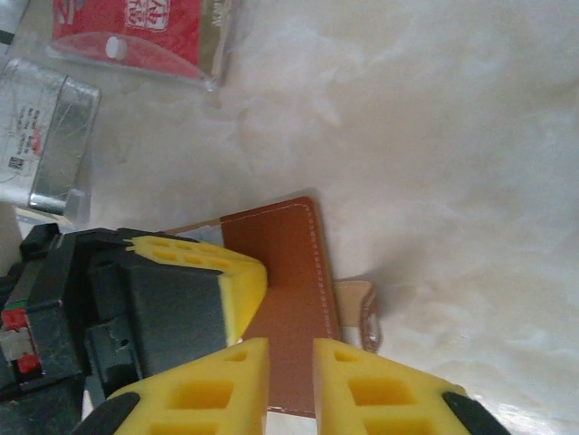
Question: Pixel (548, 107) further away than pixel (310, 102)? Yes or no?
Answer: no

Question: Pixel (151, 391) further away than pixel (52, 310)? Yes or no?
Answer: no

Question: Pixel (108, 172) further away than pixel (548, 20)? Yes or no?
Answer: yes

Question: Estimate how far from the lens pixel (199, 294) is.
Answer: 5.4 inches

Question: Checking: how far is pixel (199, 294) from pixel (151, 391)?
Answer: 2.9 inches

